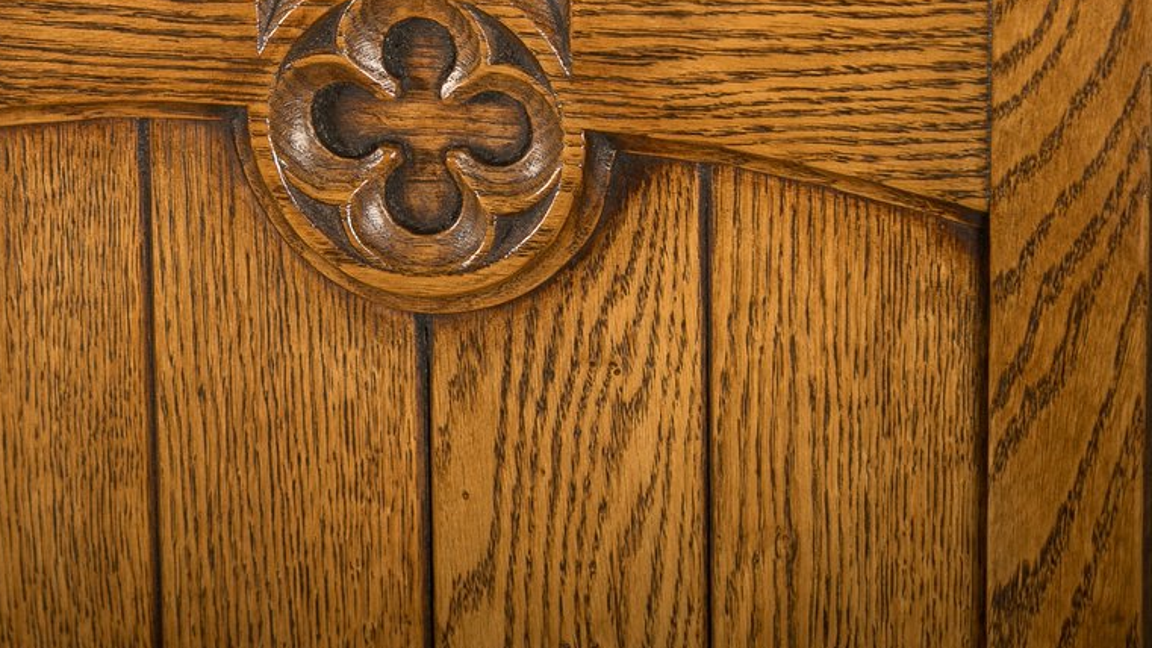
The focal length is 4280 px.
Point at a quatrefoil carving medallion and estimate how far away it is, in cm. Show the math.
Position in the image: (421, 149)
Edges: (318, 18), (524, 288)
Apparent size = sqrt((524 - 318)**2 + (288 - 18)**2) = 340 px
Physical size ~ 13.5 cm
Depth = focal length * physical size / apparent size = 4280 * 13.5 / 340 = 169.9 cm
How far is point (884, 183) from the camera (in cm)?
165.5
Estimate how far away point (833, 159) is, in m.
1.657
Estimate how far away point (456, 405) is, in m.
1.740
